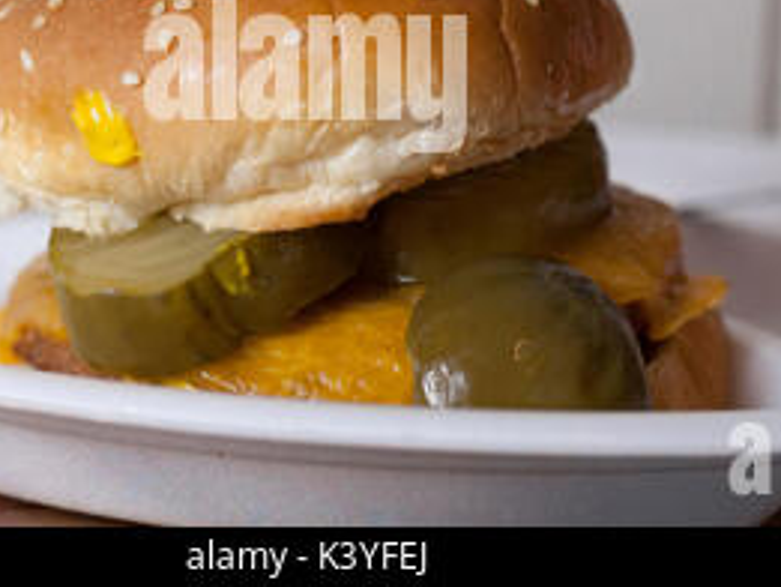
Question: Any idea how far the burger at (324, 166) is from the melted cheese at (381, 315)?
Answer: I'd say 2.4 cm.

Question: What does the pickle slice at (190, 289) measure lengthwise?
Answer: Maybe 4.2 cm.

Question: How far does the melted cheese at (381, 315) lie from the point of view of this shot?
Answer: It's 34.1 cm away.

